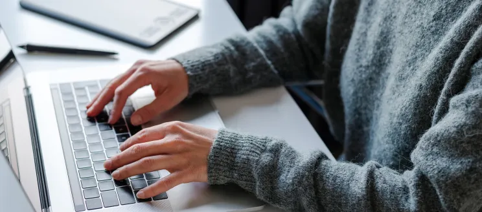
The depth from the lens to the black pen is 4.5 ft.
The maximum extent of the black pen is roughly 0.5 ft.
